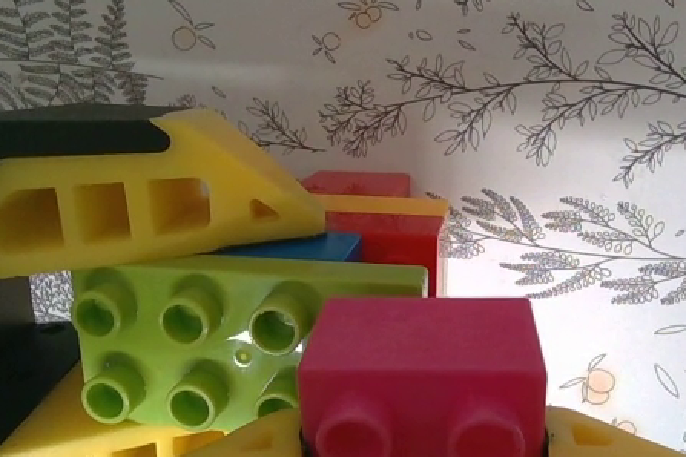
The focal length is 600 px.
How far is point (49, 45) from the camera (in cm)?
21.3
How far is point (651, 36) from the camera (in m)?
0.18
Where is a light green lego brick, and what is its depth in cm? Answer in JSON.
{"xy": [191, 341], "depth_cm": 10.2}
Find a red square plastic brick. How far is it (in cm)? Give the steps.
Location: (422, 391)
Opposite edges: (304, 434), (544, 434)
Apparent size = 544 - 304 = 240 px
Actual size ≈ 3.1 cm
Distance from the camera = focal length · actual size / apparent size = 600 · 3.1 / 240 = 7.8 cm
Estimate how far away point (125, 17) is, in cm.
20.6
